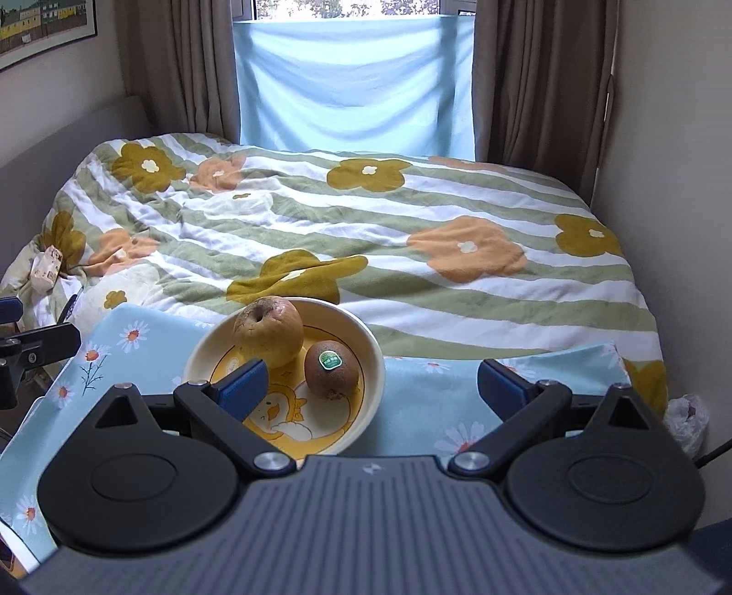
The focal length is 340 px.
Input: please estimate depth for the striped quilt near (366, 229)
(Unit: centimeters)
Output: approx. 87.5 cm
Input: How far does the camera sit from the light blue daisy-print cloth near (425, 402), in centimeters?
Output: approx. 31.6 cm
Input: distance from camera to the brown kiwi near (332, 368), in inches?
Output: approx. 11.8 in
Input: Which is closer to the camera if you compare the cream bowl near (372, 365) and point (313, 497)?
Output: point (313, 497)
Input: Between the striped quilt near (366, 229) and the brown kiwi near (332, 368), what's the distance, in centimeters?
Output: approx. 61.4 cm
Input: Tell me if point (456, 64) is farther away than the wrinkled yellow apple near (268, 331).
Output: yes
